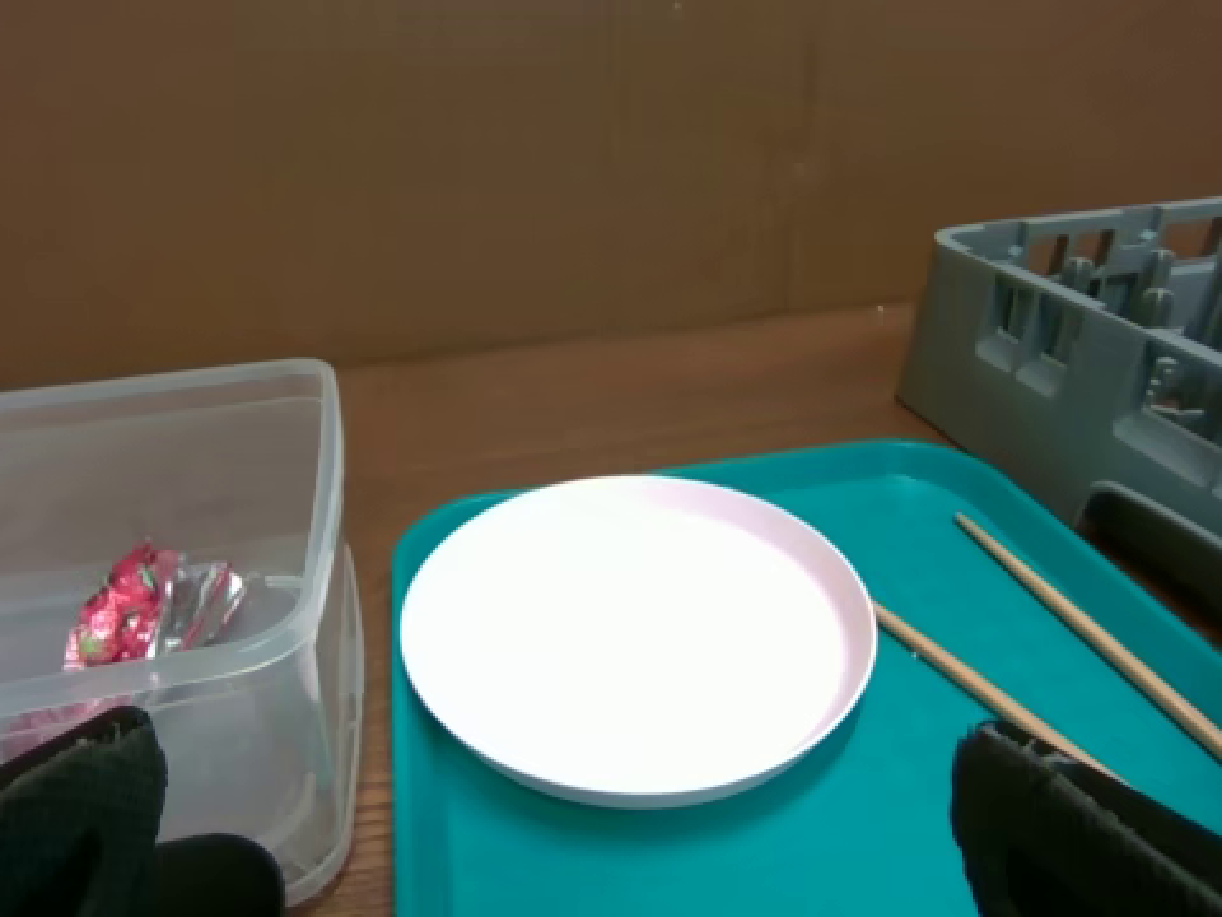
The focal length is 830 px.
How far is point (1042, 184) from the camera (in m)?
0.642
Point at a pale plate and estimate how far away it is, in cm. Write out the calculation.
Location: (637, 638)
Edge pixels: (400, 641), (877, 641)
Span in the image = 877 - 400 = 477 px
Physical span ~ 18.0 cm
Distance from the camera = focal length * physical span / span in the image = 830 * 18.0 / 477 = 31.3 cm
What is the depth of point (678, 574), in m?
0.369
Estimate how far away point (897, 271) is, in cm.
65.5
